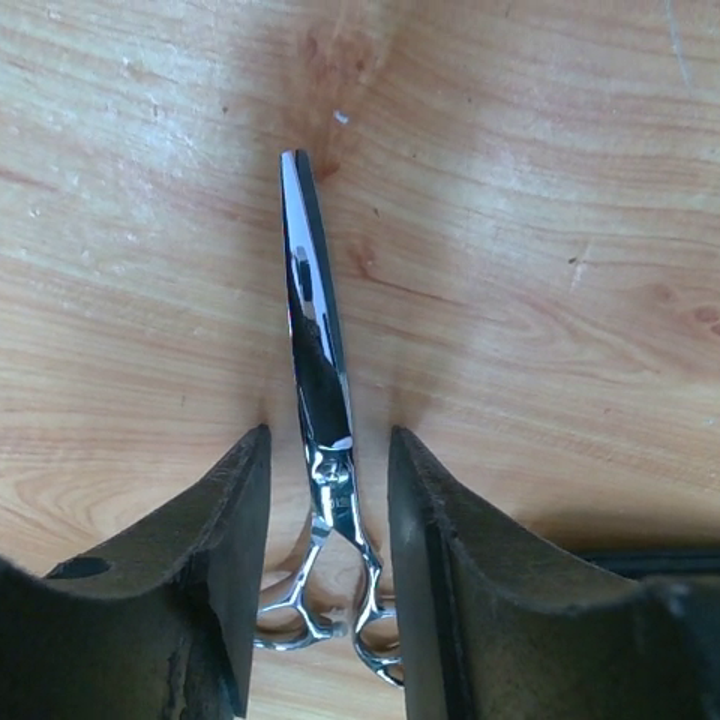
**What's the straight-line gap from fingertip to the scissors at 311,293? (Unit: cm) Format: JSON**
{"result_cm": 4.0}

